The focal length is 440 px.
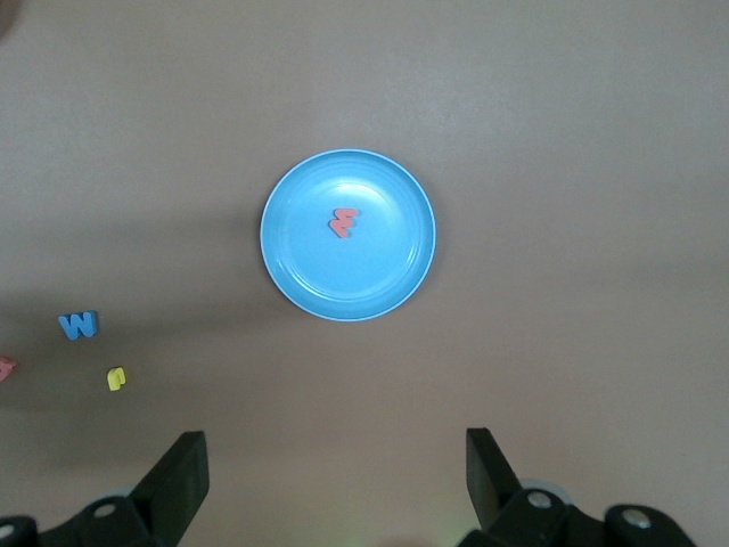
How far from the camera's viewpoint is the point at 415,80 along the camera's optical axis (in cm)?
48.4

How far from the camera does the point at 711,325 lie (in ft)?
1.907

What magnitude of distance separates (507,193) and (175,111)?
1.265 ft

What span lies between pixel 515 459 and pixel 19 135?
732 mm

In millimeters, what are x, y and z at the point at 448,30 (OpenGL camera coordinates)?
(88, 265, -472)

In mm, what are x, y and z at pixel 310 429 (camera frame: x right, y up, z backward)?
(-75, -205, -587)

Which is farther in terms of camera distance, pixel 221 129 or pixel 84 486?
pixel 84 486

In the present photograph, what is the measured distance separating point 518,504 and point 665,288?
57.9 cm

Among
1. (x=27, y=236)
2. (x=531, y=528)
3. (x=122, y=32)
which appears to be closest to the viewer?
(x=531, y=528)

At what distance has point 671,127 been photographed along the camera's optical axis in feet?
1.678

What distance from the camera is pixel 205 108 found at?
0.478m

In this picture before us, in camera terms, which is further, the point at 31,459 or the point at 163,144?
the point at 31,459

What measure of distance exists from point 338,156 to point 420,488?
0.467 meters

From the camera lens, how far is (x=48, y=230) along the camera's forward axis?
0.500m

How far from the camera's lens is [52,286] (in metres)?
0.517

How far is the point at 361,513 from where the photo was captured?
0.628 m

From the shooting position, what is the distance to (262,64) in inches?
18.50

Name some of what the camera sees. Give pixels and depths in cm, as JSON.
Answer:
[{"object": "blue plate", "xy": [387, 268], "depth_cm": 52.7}]
